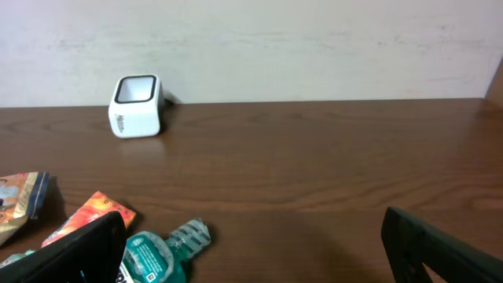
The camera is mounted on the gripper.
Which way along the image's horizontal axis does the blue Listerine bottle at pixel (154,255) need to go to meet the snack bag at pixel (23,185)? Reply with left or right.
left

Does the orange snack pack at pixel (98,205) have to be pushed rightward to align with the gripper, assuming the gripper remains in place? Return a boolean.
true

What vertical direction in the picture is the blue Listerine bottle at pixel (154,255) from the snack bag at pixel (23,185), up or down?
down

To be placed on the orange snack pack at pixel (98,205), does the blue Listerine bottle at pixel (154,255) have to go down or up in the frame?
up

